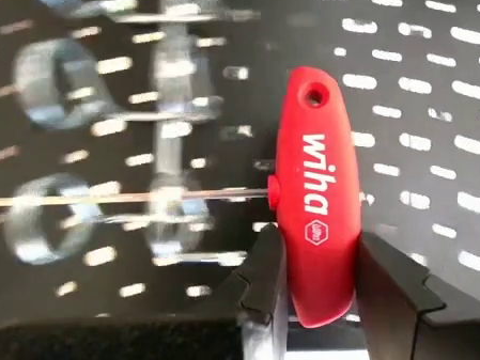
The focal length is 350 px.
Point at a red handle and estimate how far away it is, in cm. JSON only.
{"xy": [313, 185], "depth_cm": 9.6}
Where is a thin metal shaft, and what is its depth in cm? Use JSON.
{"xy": [233, 193], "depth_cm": 14.0}
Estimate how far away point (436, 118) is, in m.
0.153
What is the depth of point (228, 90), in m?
0.144
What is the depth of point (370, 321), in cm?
8.6
